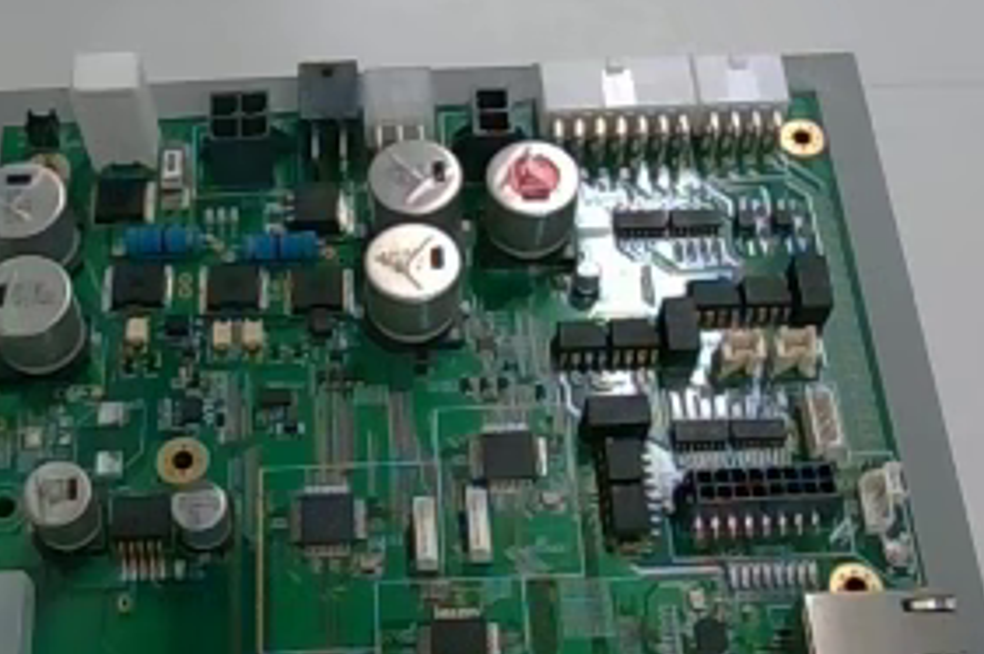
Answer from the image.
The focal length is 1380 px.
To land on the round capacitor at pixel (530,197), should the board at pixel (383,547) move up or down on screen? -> up
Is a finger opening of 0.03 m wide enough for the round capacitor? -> yes
